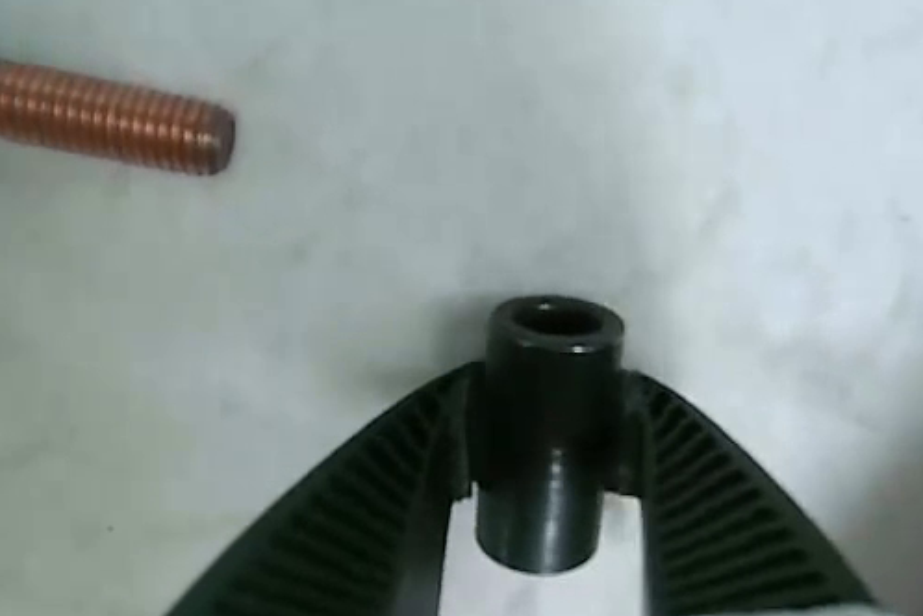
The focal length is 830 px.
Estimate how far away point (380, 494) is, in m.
0.101
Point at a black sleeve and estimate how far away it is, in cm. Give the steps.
Location: (547, 433)
Edge pixels: (533, 572), (565, 297)
Size in pixels = √((565 − 533)² + (572 − 297)²) = 277 px
True size ≈ 4.2 cm
Depth = focal length × true size / size in pixels = 830 × 4.2 / 277 = 12.6 cm
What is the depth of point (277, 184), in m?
0.117
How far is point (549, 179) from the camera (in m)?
0.118
